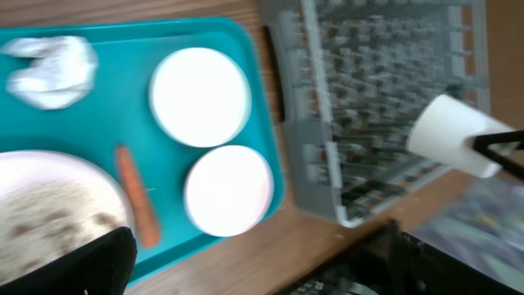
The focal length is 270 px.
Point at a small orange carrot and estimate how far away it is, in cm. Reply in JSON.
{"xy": [129, 176], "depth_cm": 31.2}
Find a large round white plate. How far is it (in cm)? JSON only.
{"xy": [199, 91], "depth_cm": 33.0}
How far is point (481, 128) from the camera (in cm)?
27.6
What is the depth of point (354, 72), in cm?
50.2
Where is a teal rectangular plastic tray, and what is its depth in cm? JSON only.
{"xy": [108, 120], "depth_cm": 31.3}
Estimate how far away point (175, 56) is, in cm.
30.5
